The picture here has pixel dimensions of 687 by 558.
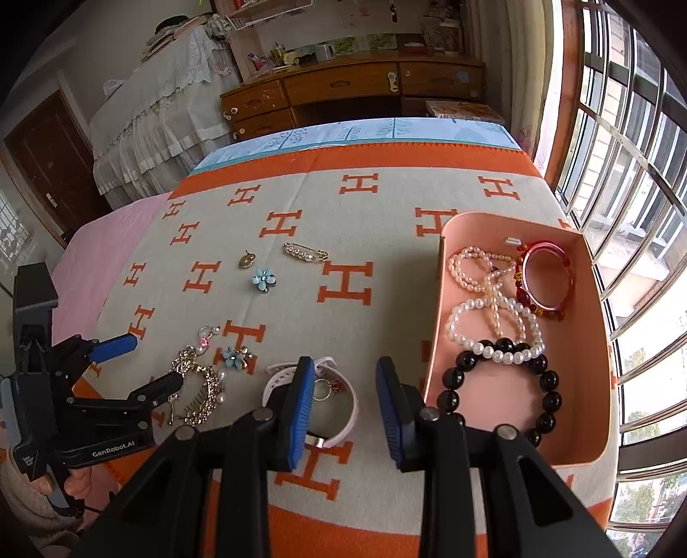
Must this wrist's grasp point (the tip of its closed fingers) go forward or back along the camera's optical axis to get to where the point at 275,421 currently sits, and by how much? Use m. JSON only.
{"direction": "back", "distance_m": 0.054}

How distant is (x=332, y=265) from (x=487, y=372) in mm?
159

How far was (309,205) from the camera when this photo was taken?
29.7 centimetres

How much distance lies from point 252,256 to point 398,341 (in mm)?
173

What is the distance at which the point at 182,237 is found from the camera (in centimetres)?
32.9

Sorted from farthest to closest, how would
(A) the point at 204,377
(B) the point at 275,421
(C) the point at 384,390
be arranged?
(A) the point at 204,377, (C) the point at 384,390, (B) the point at 275,421

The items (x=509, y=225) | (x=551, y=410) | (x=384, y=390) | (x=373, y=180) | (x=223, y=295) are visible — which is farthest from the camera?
(x=373, y=180)

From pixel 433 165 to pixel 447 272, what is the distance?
0.18 metres

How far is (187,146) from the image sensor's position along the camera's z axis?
1050 mm

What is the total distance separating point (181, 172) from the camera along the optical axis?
119.8 centimetres

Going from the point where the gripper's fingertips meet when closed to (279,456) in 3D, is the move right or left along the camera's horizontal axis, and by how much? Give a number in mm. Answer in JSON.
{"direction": "left", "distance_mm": 20}

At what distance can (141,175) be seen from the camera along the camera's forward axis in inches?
47.10

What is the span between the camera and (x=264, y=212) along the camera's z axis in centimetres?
30.9

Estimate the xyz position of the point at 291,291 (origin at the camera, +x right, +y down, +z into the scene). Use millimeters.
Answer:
(-47, -4, 232)

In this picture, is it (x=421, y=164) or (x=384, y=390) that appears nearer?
(x=384, y=390)

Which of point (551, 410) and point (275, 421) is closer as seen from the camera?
point (275, 421)

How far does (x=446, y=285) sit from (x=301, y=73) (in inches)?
44.35

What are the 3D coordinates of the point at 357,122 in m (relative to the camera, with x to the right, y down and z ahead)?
(0.025, -0.337, 0.432)

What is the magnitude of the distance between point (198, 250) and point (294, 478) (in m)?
0.28

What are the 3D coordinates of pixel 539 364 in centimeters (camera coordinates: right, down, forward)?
(13.5, 4.8, 14.0)

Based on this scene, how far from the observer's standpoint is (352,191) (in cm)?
29.6

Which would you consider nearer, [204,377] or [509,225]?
[509,225]

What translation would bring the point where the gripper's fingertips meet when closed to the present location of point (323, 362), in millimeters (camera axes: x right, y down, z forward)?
(-15, 9, 44)

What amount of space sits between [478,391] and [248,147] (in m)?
0.58

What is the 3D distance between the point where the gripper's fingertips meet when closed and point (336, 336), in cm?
7.2

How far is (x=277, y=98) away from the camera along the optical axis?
90.7 cm

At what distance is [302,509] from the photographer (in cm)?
13.3
